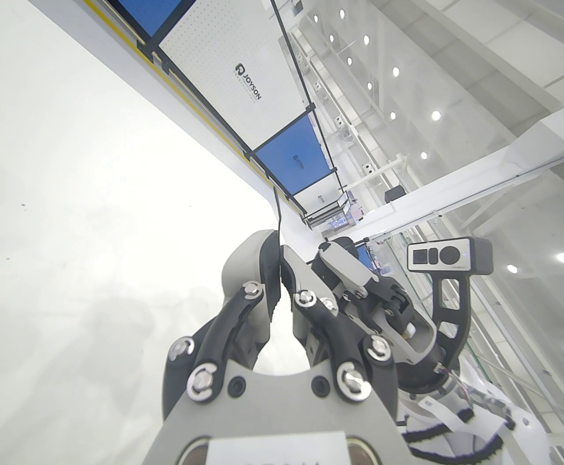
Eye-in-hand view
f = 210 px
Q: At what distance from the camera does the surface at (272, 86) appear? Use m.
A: 2.014 m.
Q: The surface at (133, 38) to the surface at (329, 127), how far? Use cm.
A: 552.4 cm.
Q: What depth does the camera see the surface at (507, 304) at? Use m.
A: 4.070 m.
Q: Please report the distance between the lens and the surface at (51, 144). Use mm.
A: 198 mm.
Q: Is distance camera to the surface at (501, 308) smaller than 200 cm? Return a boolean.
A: False
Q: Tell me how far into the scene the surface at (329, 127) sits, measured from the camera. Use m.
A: 5.930 m.
